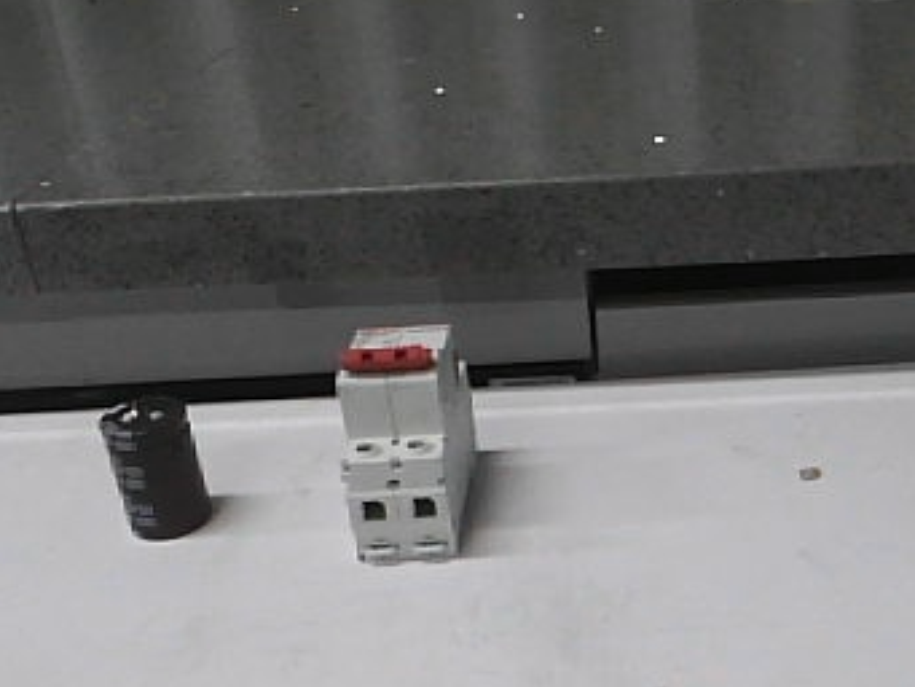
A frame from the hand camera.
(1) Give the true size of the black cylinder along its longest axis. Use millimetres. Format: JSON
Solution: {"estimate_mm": 52}
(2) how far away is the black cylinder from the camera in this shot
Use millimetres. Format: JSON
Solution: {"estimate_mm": 474}
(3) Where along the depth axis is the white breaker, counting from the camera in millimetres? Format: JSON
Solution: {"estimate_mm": 457}
